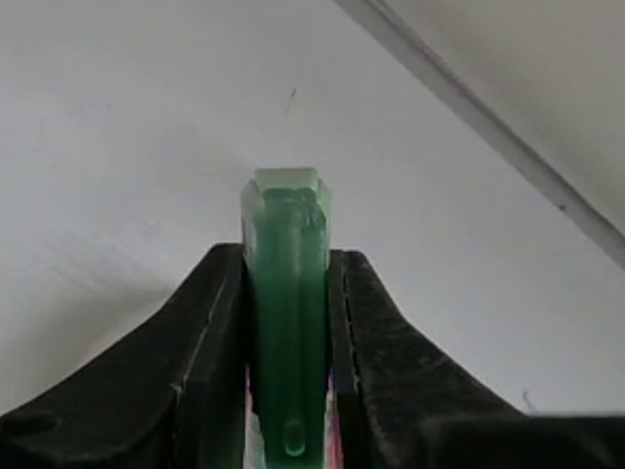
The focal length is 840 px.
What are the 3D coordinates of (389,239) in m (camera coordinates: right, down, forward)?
(0.042, 0.002, 0.460)

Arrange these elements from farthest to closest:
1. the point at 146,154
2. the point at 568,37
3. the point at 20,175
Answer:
the point at 568,37 > the point at 146,154 > the point at 20,175

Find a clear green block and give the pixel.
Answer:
(291, 293)

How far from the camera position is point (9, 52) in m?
0.368

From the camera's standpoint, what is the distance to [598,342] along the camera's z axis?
21.01 inches

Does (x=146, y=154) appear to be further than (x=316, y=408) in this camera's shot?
Yes

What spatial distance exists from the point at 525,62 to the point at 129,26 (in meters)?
0.225

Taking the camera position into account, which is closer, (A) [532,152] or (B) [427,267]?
(B) [427,267]

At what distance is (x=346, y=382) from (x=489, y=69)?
436 millimetres

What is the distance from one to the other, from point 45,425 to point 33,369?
302mm

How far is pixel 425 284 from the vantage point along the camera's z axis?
469 mm

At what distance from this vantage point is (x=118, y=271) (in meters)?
0.381

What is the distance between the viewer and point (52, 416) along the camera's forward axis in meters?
0.076

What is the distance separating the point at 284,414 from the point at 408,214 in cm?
34.8

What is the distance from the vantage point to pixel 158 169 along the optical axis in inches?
15.61

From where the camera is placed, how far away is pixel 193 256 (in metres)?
0.400

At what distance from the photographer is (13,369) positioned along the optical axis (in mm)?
354

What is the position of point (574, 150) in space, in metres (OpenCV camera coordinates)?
(0.165, -0.053, 0.519)
